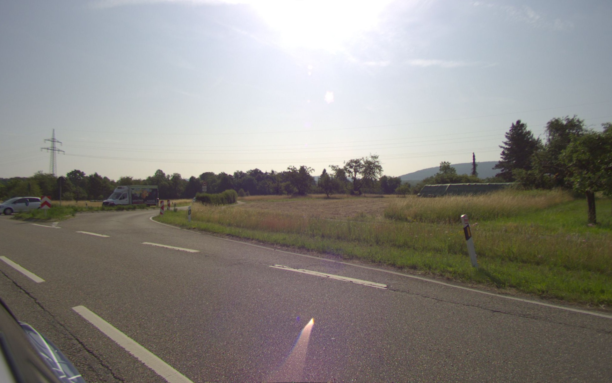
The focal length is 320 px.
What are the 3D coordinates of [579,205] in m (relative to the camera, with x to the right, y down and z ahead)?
(19.30, 0.98, 22.07)

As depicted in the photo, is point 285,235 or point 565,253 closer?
point 565,253

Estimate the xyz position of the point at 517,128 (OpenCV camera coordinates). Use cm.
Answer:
(5117, -1412, 7523)

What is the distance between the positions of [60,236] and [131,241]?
3.92 metres

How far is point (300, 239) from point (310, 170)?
63.5 m

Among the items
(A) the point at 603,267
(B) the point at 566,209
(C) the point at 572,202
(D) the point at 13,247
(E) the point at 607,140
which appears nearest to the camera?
(A) the point at 603,267

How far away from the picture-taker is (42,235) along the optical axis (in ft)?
41.3

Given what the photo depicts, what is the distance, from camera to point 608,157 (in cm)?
1384

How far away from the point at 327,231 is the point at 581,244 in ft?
22.2

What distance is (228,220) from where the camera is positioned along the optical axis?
16.8 metres

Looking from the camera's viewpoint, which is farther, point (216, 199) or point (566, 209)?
point (216, 199)

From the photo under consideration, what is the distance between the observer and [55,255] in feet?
25.9

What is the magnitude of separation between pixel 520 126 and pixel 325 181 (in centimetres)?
4931

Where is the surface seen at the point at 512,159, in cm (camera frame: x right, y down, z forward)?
(5007, -714, 7550)

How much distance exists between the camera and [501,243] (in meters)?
8.65

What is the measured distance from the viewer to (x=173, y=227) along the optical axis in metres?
16.4

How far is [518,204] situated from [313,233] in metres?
15.1

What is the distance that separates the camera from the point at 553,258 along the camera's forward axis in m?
6.61

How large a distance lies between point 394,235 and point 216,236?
22.0 ft

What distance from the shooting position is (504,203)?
18.5m

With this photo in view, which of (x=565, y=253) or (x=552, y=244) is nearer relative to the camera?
(x=565, y=253)

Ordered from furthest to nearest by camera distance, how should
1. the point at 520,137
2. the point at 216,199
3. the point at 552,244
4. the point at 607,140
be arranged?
the point at 520,137 > the point at 216,199 > the point at 607,140 > the point at 552,244

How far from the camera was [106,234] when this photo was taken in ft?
41.3
